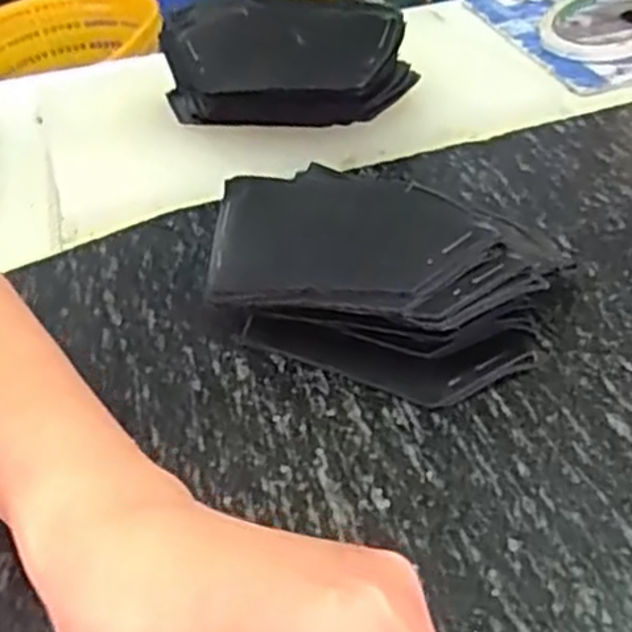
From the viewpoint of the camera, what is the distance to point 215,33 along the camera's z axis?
478 mm

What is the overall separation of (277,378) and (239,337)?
3.1 centimetres

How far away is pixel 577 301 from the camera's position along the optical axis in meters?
0.356

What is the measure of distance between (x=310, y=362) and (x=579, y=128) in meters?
0.246

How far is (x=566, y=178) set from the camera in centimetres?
43.7

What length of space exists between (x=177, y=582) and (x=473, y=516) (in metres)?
0.119

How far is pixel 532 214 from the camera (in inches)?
16.26

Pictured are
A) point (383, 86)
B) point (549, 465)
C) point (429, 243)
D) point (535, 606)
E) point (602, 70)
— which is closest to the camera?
point (535, 606)

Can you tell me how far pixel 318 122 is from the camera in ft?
1.627

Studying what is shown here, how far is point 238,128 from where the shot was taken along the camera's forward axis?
51.7 cm

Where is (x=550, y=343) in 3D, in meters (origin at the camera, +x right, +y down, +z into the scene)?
(0.096, 0.011, 0.337)

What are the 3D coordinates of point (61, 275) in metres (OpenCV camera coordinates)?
(-0.123, -0.020, 0.418)

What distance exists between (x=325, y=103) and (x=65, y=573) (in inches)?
12.99

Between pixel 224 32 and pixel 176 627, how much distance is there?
372 mm

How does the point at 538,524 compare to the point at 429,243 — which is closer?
the point at 538,524

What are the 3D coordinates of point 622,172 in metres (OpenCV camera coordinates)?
(0.165, -0.078, 0.437)

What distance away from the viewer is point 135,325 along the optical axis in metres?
0.379

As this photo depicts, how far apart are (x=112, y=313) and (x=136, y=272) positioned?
3.2cm

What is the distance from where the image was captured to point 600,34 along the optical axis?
631 mm

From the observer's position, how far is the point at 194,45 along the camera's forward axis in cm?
47.6

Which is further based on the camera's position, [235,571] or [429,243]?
[429,243]

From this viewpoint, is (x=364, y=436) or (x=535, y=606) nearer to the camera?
(x=535, y=606)

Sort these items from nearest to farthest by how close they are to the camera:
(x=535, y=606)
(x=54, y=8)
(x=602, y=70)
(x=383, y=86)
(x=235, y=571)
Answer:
1. (x=235, y=571)
2. (x=535, y=606)
3. (x=383, y=86)
4. (x=602, y=70)
5. (x=54, y=8)
